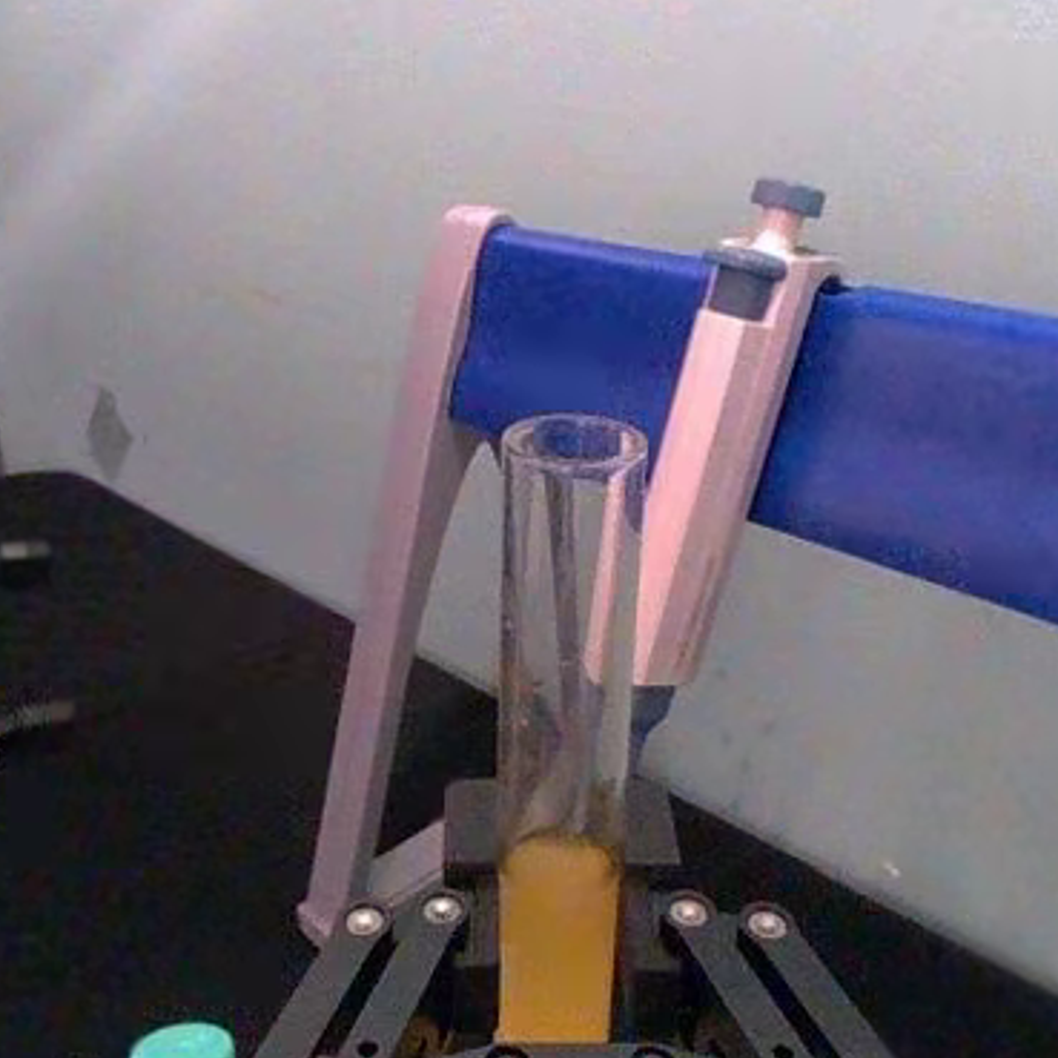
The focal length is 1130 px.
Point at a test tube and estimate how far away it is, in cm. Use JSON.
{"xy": [540, 927], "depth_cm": 13.9}
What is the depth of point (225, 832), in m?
0.490
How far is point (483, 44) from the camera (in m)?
0.501
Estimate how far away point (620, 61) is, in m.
0.452
